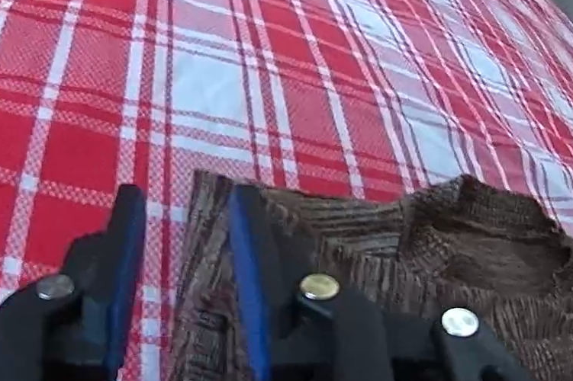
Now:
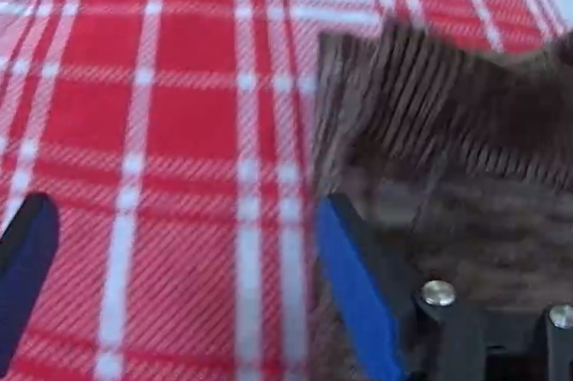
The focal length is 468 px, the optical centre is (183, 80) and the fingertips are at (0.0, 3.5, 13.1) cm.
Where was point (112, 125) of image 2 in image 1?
out of view
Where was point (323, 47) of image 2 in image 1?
[197, 183]
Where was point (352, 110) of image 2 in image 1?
[217, 245]
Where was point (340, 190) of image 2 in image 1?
[198, 317]
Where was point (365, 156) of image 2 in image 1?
[220, 297]
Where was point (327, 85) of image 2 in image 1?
[197, 220]
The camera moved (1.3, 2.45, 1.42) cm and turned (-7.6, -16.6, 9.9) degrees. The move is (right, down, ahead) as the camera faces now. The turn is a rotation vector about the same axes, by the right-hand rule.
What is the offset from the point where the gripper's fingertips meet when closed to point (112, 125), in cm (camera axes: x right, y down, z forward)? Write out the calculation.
Same point in image 1: out of view, so can't triangulate
Depth ≈ 17.2 cm
Right of the camera = (x - centre x) × depth / focal length = (112 - 183) × 17.2 / 468 = -2.6 cm
Down from the camera = (y - centre y) × depth / focal length = (125 - 80) × 17.2 / 468 = 1.7 cm
Offset = (right, down, depth) - fingertips = (-2.6, 1.7, 17.2) - (0.0, 3.5, 13.1) = (-2.6, -1.8, 4.1) cm
If I closed now, would that point be between the fingertips? no
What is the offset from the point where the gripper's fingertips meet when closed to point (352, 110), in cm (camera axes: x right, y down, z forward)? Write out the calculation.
Same point in image 1: (217, 245)
Lens distortion: too large to triangulate
Depth ≈ 15.1 cm
Right of the camera ≈ 5.8 cm
Down from the camera ≈ 1.0 cm
Offset = (right, down, depth) - fingertips = (5.8, 1.0, 15.1) - (0.0, 3.5, 13.1) = (5.8, -2.5, 2.0) cm
If I closed now, would that point be between the fingertips? no
